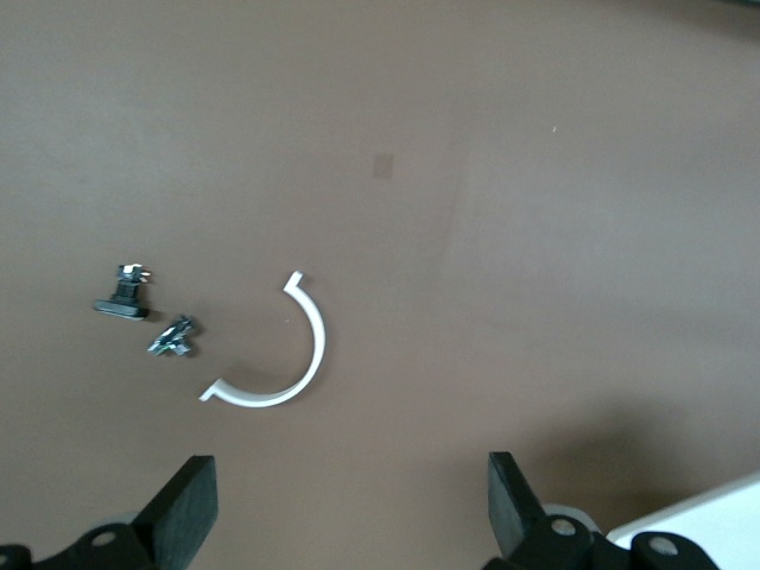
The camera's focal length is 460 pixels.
you're the gripper. is the white curved clip at x=318, y=343 less than 60 centimeters from your fingertips? Format: JSON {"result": true}
